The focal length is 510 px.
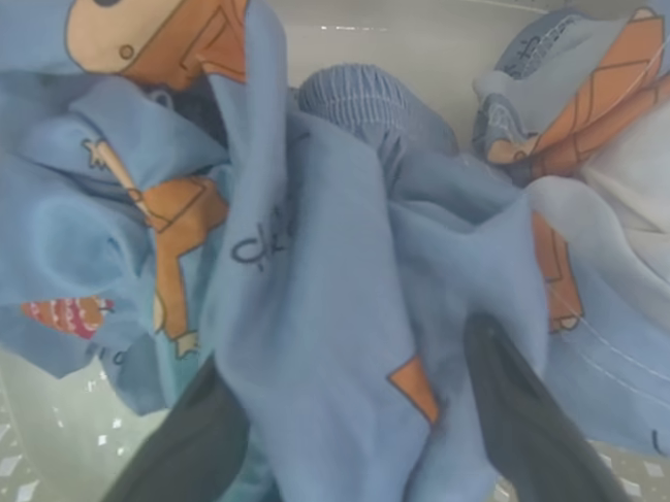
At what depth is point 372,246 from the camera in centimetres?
9.4

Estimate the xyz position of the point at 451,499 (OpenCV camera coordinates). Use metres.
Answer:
(0.022, 0.046, 0.090)

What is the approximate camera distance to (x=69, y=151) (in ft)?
0.352

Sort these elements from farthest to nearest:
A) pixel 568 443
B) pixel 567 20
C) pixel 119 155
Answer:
pixel 567 20 > pixel 119 155 > pixel 568 443

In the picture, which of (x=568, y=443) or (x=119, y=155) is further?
(x=119, y=155)

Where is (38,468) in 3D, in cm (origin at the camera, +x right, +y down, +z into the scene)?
(-9.0, 6.6, 15.7)

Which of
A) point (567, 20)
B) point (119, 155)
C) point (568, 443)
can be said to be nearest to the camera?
point (568, 443)

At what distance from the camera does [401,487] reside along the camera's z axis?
8.9 centimetres

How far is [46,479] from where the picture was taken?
15.7 centimetres

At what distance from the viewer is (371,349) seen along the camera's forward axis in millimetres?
88

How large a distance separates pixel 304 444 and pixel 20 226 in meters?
0.073

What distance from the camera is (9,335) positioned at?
12.3 centimetres

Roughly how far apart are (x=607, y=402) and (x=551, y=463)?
0.062 metres

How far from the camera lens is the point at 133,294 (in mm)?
110

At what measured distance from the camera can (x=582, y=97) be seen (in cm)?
11.9

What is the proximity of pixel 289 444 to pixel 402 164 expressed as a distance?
0.219ft

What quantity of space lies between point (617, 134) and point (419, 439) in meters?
0.089

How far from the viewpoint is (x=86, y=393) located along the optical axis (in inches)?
6.89

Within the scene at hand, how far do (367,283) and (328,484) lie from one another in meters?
0.035

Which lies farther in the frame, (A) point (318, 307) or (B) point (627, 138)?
(B) point (627, 138)

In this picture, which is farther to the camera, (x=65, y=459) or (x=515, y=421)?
(x=65, y=459)

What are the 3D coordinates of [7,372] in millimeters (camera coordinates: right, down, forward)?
(-95, 36, 153)
